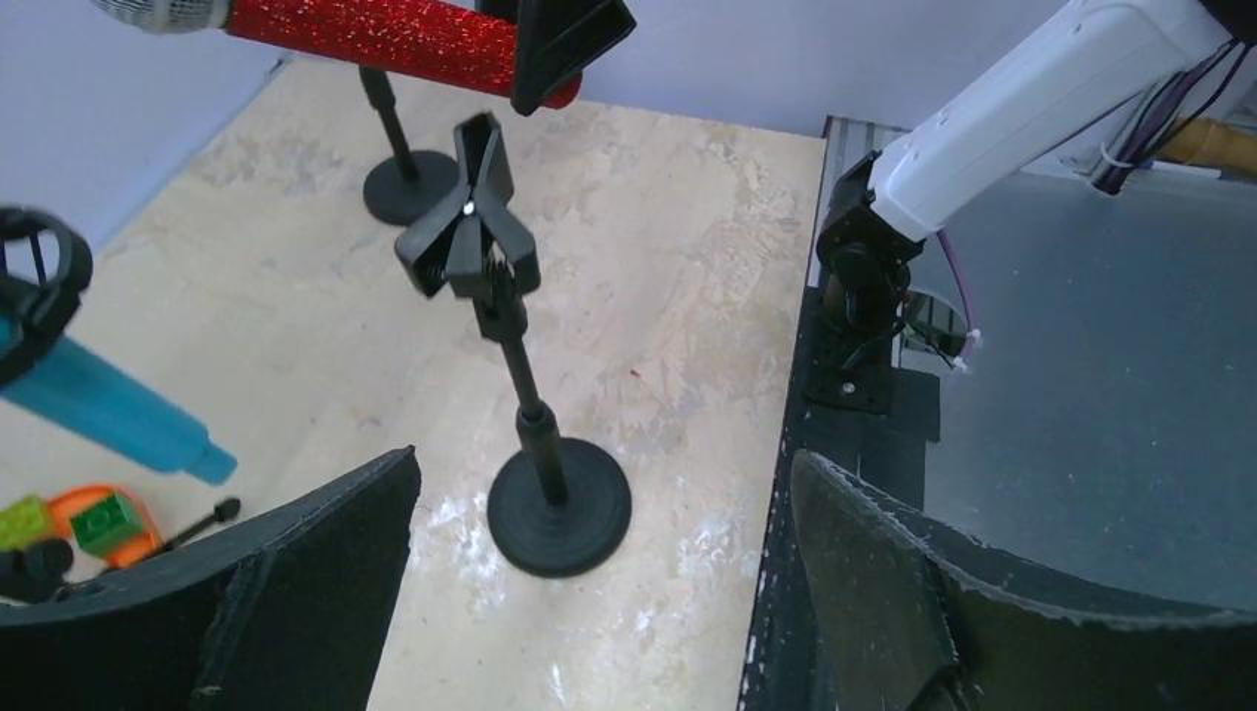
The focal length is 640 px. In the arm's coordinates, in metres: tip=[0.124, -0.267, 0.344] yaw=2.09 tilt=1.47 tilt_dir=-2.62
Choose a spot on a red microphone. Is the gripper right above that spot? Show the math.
Red microphone: at (430, 40)
Going straight down, the gripper lands at: (639, 692)
Error right in the image ≈ -0.097 m
Error up in the image ≈ 0.249 m
Image right, in the arm's axes = (cos(yaw), sin(yaw)) = (cos(2.09), sin(2.09)) = (-0.496, 0.868)
Image up, in the arm's axes = (-sin(yaw), cos(yaw)) = (-0.868, -0.496)
Move = error right · image right + error up · image up = -0.097 · (-0.496, 0.868) + 0.249 · (-0.868, -0.496) = (-0.168, -0.208) m
Goal = tip + move = (0.124, -0.267) + (-0.168, -0.208) = (-0.044, -0.475) m
Distance to move = √((-0.168)² + (-0.208)²) = 0.267 m
Lined up (within 0.02 m)? 0.267 ≥ 0.02, so no
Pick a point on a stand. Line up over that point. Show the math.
Stand: at (561, 496)
Going straight down, the gripper lands at: (639, 692)
Error right in the image ≈ -0.057 m
Error up in the image ≈ 0.125 m
Image right, in the arm's axes = (cos(yaw), sin(yaw)) = (cos(2.09), sin(2.09)) = (-0.496, 0.868)
Image up, in the arm's axes = (-sin(yaw), cos(yaw)) = (-0.868, -0.496)
Move = error right · image right + error up · image up = -0.057 · (-0.496, 0.868) + 0.125 · (-0.868, -0.496) = (-0.080, -0.111) m
Goal = tip + move = (0.124, -0.267) + (-0.080, -0.111) = (0.044, -0.378) m
Distance to move = √((-0.080)² + (-0.111)²) = 0.137 m
Already lined up (within 0.02 m)? 0.137 ≥ 0.02, so no
